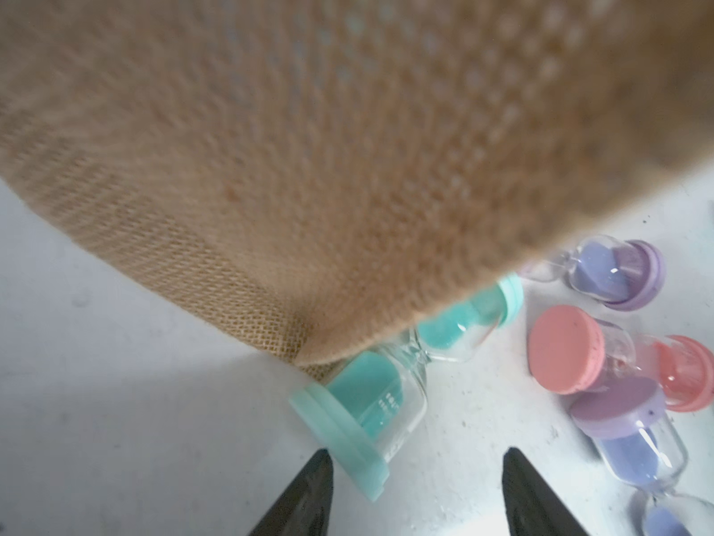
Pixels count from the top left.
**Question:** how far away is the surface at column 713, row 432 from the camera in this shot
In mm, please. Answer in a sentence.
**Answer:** The camera sees the surface at column 713, row 432 at a depth of 176mm.

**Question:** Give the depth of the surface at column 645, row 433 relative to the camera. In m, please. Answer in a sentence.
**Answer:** In camera coordinates, the surface at column 645, row 433 has a depth of 0.123m.

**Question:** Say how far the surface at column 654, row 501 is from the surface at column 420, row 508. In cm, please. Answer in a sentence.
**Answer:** The real-world distance between the surface at column 654, row 501 and the surface at column 420, row 508 is approximately 13.0cm.

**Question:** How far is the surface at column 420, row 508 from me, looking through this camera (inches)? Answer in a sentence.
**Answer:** The surface at column 420, row 508 appears at a camera distance of 5.0in.

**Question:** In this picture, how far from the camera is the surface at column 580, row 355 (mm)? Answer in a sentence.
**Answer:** The distance from the camera to the surface at column 580, row 355 is 132mm.

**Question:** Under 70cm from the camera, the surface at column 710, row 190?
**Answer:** Yes

